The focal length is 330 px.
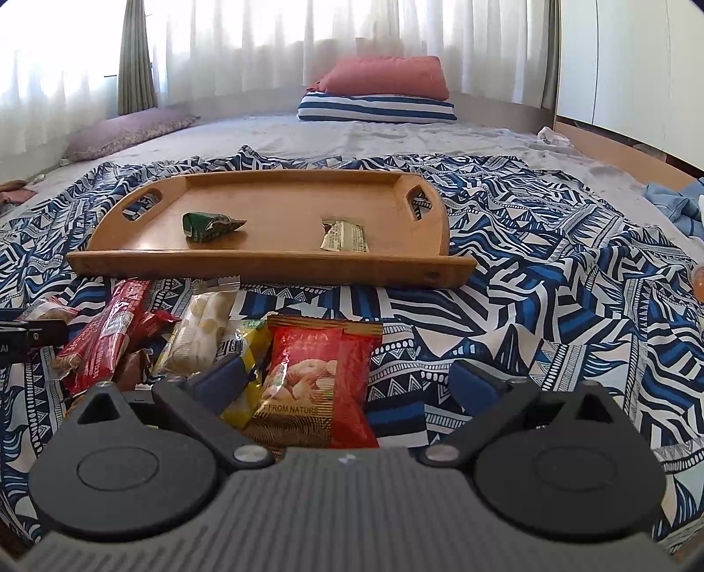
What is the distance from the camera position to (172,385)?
0.078 meters

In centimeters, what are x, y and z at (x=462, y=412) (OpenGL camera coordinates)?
(5.6, -6.5, -14.5)

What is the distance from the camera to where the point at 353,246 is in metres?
0.263

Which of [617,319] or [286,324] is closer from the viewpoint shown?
[286,324]

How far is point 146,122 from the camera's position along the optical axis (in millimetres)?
1238

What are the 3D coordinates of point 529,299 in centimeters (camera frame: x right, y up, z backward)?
(13.1, -1.3, -21.1)

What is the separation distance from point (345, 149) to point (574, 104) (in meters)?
1.177

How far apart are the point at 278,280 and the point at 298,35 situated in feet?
5.390

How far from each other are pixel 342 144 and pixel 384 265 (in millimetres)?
560

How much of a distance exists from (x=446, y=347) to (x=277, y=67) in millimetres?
1721

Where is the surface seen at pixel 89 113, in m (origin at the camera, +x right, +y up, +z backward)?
(-1.296, 0.841, -1.091)

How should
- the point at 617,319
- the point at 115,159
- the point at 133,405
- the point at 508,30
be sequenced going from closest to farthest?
the point at 133,405
the point at 617,319
the point at 115,159
the point at 508,30

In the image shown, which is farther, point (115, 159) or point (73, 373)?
point (115, 159)

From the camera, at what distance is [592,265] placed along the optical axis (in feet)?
0.817

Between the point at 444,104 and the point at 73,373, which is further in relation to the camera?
the point at 444,104

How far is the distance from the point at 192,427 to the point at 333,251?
0.203 metres

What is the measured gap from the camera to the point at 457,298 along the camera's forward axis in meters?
0.234

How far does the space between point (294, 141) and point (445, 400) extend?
2.597 feet

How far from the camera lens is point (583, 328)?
0.196 meters

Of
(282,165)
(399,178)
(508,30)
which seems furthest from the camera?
(508,30)

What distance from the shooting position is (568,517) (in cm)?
3.3

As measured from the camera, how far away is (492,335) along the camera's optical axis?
180mm

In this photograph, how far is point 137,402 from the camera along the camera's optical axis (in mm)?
71
